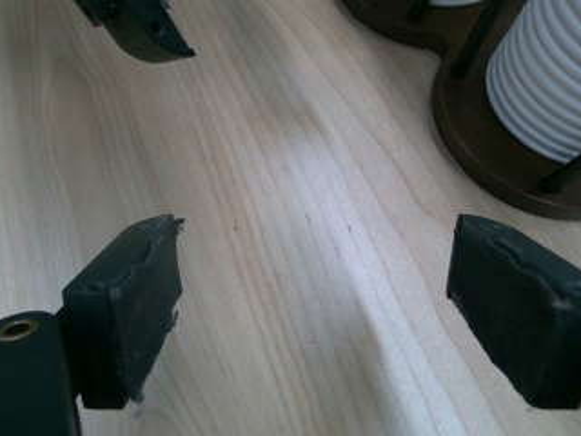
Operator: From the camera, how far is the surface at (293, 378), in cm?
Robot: 14
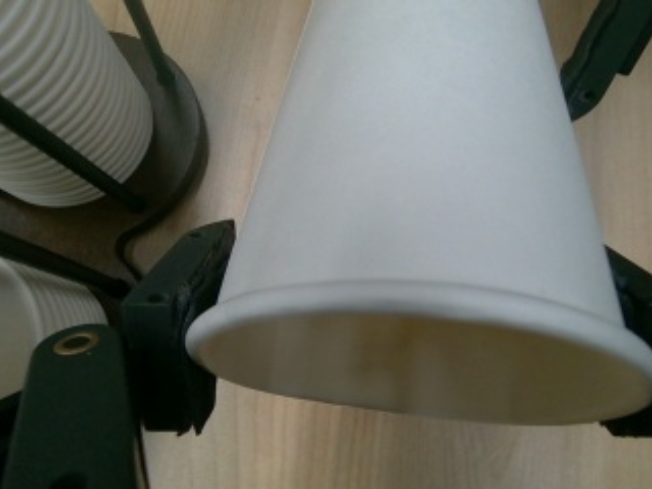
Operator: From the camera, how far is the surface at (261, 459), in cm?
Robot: 18
